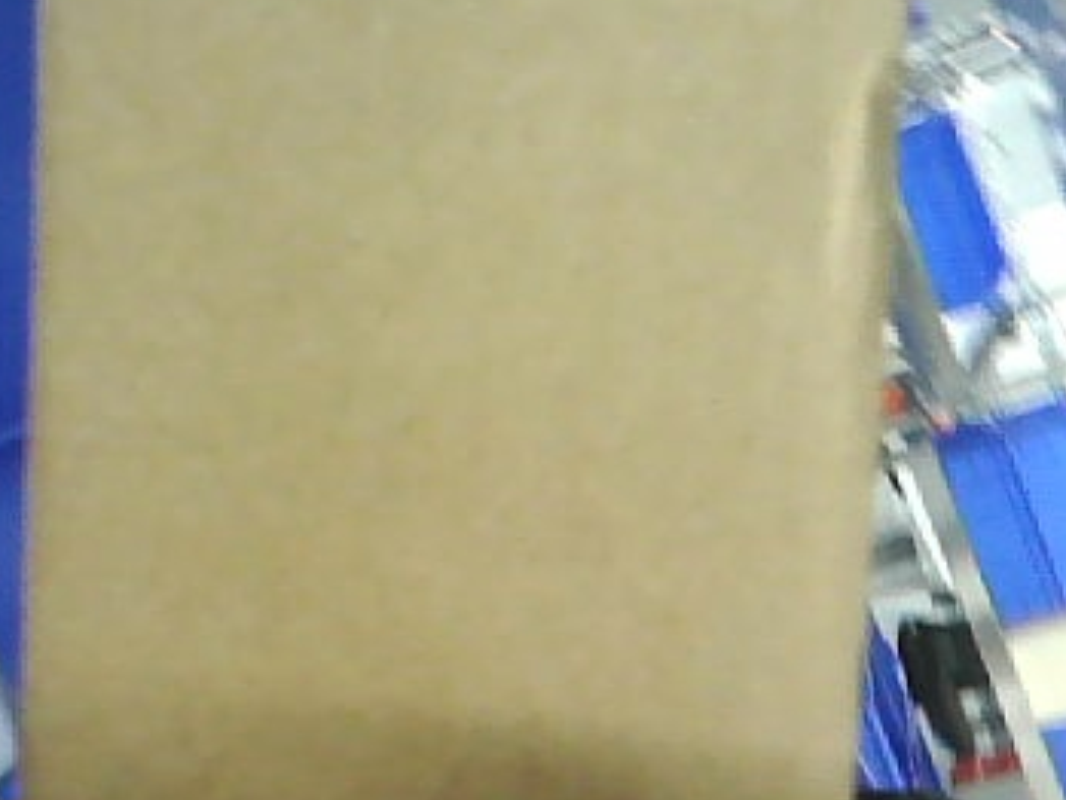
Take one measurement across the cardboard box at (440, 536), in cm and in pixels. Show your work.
Physical span ~ 4.8 cm
Endpoints: (35, 525), (865, 548)
Span in pixels = sqrt((865 - 35)**2 + (548 - 525)**2) = 830 px
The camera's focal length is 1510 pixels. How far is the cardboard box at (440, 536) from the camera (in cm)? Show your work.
Depth = focal length * physical span / span in pixels = 1510 * 4.8 / 830 = 8.7 cm
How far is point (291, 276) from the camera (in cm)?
8.7
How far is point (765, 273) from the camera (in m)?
0.085
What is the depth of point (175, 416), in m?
0.088
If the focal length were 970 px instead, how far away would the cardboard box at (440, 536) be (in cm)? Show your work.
Depth = focal length * physical span / span in pixels = 970 * 4.8 / 830 = 5.6 cm
